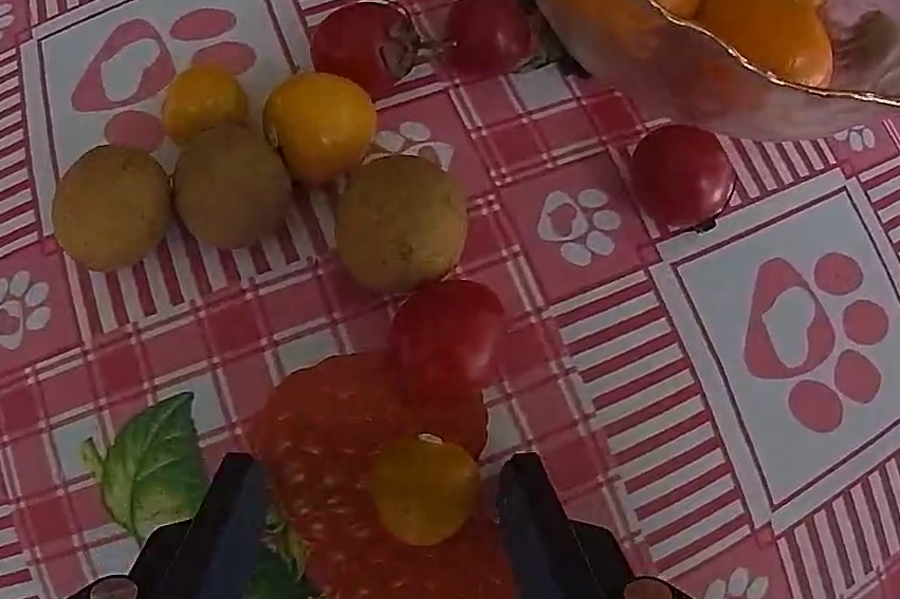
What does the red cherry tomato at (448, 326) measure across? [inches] 0.8 in
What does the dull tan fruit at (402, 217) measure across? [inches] 1.0 in
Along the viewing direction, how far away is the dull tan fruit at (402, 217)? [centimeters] 11.9 cm
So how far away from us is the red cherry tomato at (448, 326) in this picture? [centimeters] 11.8 cm
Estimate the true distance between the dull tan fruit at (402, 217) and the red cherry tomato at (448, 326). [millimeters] 22 mm
